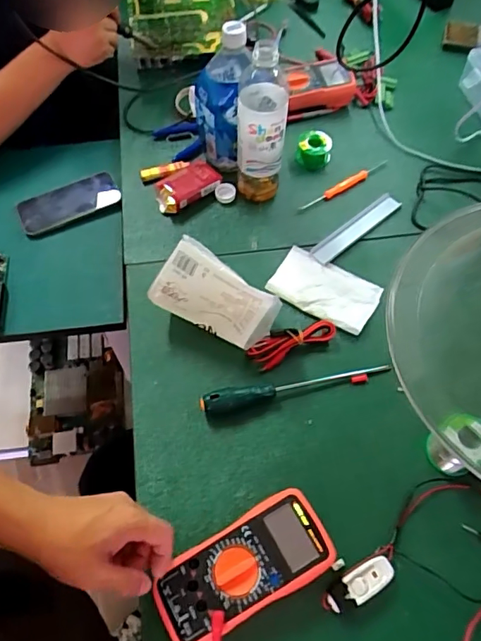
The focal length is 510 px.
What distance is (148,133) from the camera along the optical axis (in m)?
0.830

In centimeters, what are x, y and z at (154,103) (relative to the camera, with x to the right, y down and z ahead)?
(-14.7, -37.3, 87.7)

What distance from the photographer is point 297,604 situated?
0.502 meters

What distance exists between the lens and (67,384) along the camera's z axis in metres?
1.222

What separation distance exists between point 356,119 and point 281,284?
0.376 m

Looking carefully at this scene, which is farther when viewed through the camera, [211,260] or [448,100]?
[448,100]

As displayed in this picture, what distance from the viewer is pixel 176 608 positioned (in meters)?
0.481

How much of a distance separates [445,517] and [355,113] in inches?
25.61

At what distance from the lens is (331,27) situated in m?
1.003

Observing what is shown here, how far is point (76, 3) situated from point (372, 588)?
101.1cm

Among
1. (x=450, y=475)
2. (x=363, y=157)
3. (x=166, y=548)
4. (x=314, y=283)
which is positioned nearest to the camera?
(x=166, y=548)

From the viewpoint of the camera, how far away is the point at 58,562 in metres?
0.409

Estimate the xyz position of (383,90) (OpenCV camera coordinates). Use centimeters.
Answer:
(23.9, -38.6, 85.8)

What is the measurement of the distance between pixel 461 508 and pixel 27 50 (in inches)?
33.00

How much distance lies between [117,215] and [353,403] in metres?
0.433

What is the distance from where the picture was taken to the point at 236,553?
49.7 centimetres

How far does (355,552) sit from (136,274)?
0.434 m

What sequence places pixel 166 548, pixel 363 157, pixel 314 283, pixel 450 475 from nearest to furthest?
pixel 166 548 → pixel 450 475 → pixel 314 283 → pixel 363 157

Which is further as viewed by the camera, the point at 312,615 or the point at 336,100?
the point at 336,100

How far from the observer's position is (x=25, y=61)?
770 mm

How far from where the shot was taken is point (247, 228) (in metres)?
0.734

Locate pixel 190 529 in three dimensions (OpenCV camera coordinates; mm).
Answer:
(-54, 223, 546)

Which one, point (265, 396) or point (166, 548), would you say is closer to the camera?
point (166, 548)
